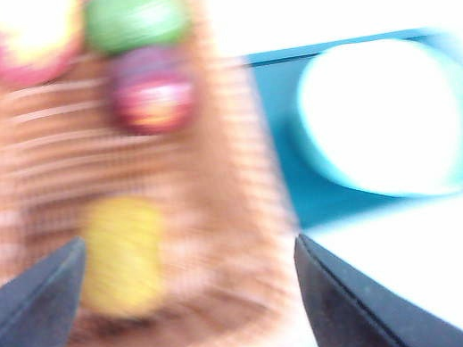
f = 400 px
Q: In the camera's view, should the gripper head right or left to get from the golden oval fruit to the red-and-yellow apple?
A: left
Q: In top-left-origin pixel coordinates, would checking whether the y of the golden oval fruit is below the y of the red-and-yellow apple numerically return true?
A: no
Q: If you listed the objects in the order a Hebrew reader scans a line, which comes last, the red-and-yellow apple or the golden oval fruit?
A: the red-and-yellow apple
